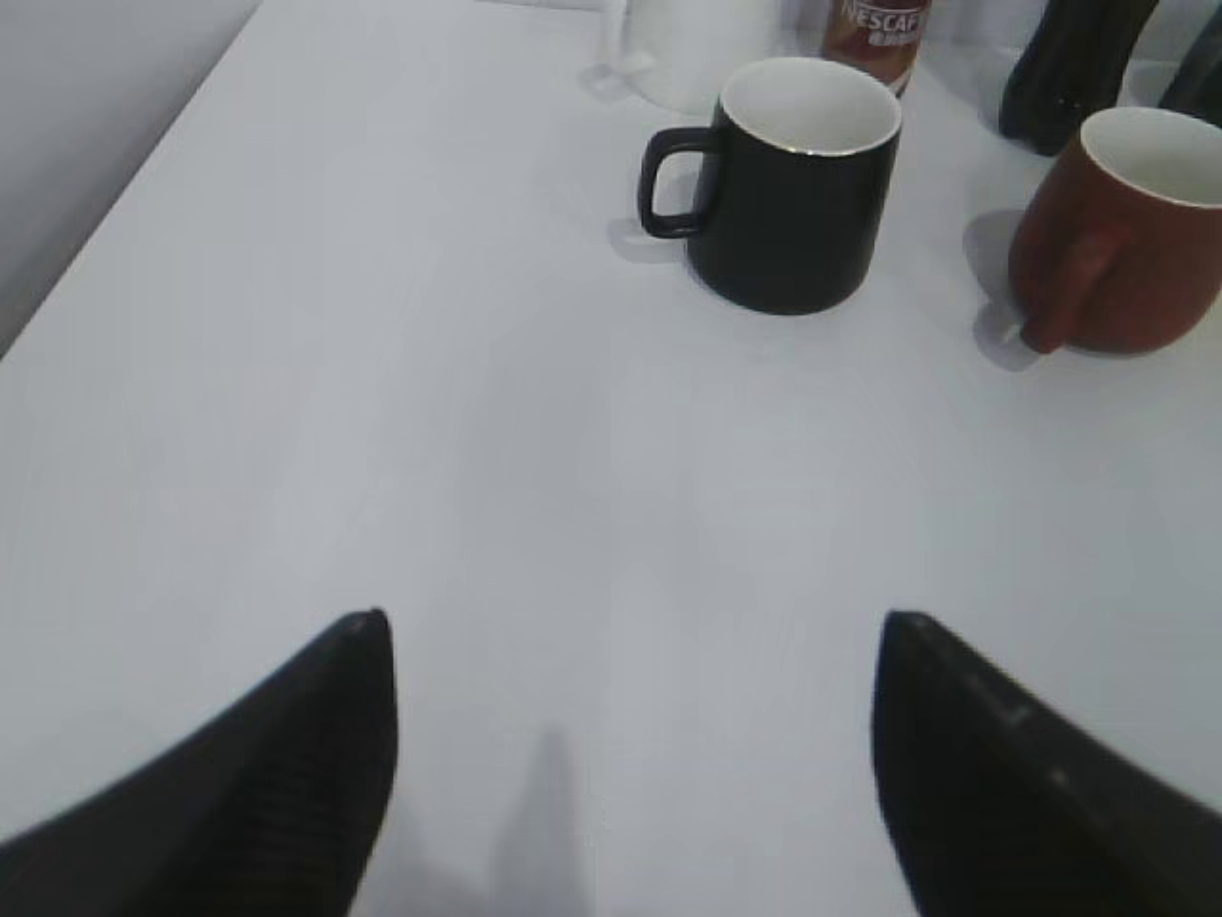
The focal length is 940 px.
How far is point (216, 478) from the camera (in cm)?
35.7
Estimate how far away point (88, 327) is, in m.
0.408
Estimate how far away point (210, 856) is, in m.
0.071
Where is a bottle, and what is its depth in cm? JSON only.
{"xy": [1066, 77], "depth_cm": 51.2}
